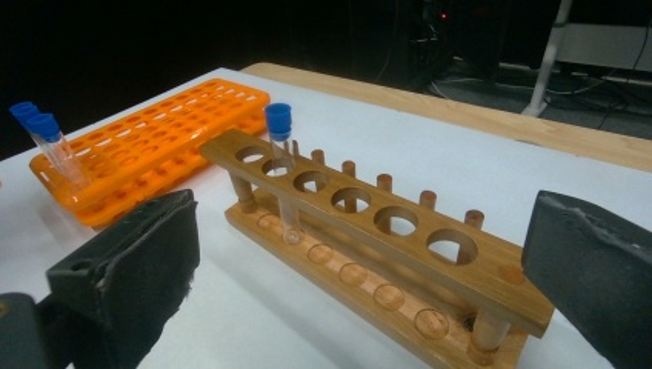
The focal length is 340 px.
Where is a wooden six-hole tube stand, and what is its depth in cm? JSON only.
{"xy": [498, 311], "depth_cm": 13.4}
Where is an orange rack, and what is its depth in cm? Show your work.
Pixel: (139, 157)
Edges: (56, 197), (268, 101)
Apparent size = √((268 - 56)² + (197 - 101)²) = 233 px
True size ≈ 23.4 cm
Distance = focal length · true size / apparent size = 340 · 23.4 / 233 = 34.1 cm
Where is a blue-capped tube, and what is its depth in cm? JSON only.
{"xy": [277, 111], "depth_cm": 19.9}
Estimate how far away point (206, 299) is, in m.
0.250
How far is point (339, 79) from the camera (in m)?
0.594
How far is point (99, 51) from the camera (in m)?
0.965
